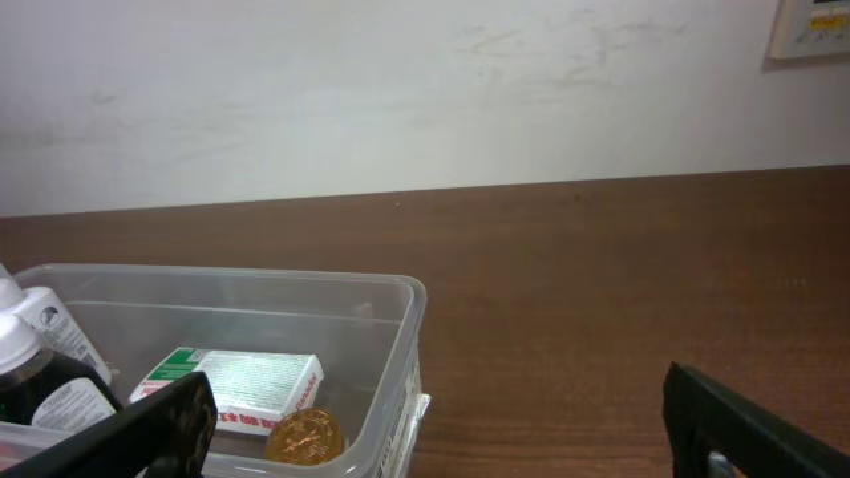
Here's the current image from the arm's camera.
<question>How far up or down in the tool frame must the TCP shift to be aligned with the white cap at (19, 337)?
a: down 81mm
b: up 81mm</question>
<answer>a</answer>
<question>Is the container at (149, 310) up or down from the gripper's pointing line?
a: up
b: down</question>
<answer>b</answer>
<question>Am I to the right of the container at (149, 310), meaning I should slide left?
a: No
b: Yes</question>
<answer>b</answer>
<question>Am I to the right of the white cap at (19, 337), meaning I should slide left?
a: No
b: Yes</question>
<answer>b</answer>
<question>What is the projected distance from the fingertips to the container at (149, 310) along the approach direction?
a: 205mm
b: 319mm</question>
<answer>a</answer>
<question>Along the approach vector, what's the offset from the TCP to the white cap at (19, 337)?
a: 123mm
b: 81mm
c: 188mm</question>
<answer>a</answer>
